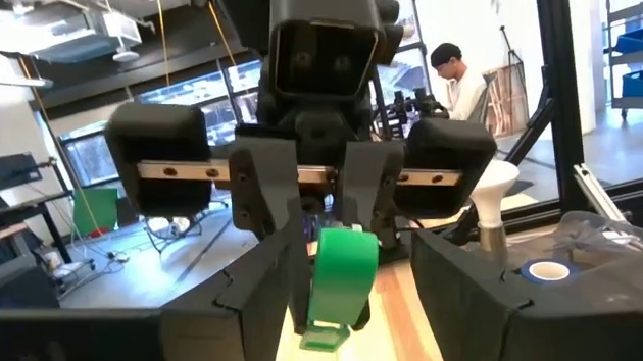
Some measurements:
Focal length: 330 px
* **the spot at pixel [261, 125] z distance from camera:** 0.16m
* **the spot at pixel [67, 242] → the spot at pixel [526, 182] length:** 5.10m
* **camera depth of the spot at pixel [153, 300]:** 2.73m
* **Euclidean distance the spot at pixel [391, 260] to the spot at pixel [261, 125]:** 0.55m
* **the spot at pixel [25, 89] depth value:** 4.29m
